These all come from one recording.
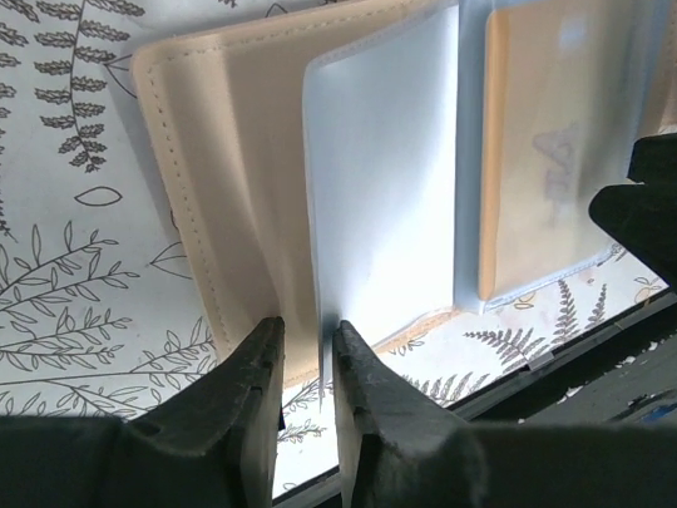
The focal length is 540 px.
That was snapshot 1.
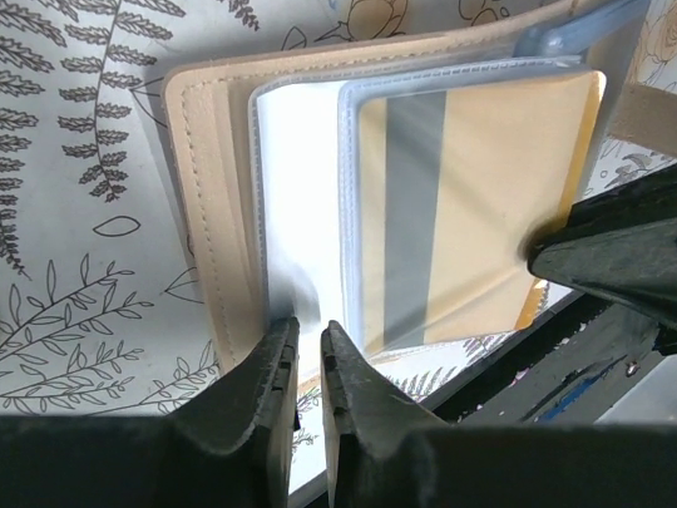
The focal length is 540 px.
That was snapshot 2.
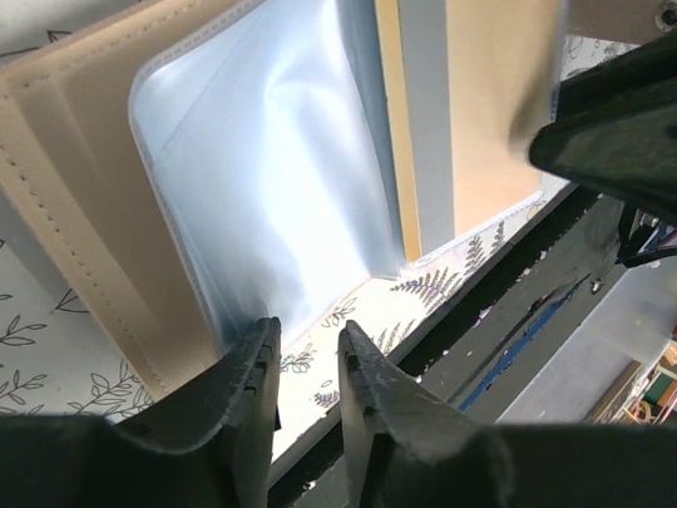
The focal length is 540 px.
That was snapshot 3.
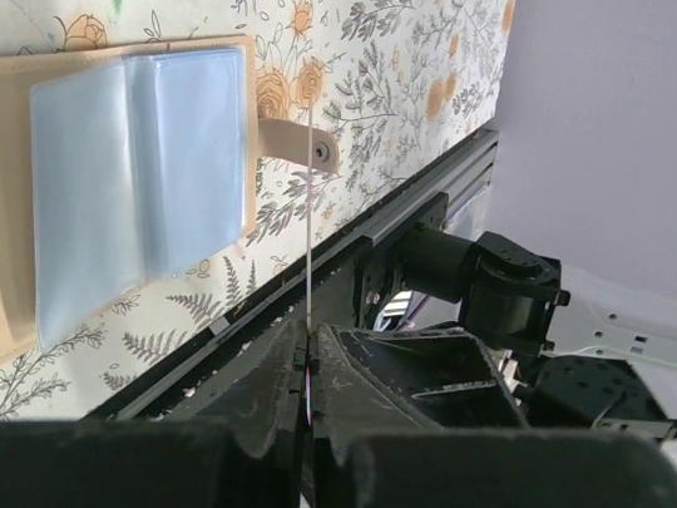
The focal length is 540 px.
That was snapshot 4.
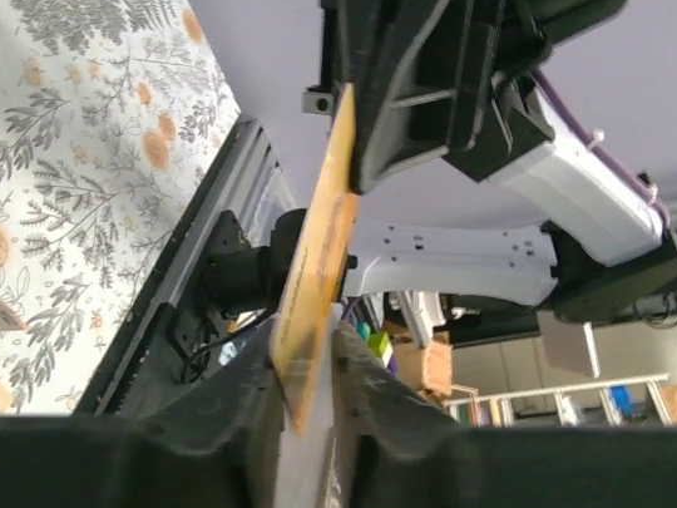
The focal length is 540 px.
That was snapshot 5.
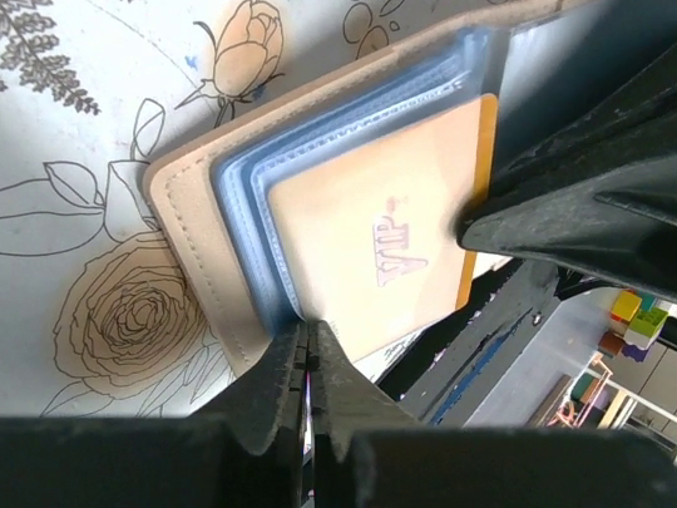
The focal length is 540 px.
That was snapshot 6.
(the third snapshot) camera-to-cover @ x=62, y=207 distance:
4 in.
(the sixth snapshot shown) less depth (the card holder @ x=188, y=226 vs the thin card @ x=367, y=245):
The card holder.
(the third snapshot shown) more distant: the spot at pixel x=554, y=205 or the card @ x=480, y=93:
The spot at pixel x=554, y=205.
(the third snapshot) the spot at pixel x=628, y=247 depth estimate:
14 in.
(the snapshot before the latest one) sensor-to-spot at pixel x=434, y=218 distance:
34 in.
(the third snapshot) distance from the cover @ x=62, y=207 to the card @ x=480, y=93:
4 in.
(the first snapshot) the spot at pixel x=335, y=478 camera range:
8 in.
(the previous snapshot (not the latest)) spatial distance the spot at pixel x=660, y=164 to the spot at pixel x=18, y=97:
31 in.
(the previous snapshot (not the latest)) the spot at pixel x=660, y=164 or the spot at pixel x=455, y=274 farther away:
The spot at pixel x=660, y=164.
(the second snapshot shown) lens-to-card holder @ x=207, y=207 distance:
5 in.
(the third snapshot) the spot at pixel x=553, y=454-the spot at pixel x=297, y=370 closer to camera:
The spot at pixel x=553, y=454.
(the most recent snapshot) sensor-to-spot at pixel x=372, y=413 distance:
3 in.
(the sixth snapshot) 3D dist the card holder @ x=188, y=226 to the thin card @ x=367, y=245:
2 in.
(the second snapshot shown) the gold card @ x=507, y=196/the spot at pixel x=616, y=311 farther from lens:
The spot at pixel x=616, y=311.
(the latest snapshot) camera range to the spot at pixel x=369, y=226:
5 in.
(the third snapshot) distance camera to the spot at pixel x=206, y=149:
4 in.
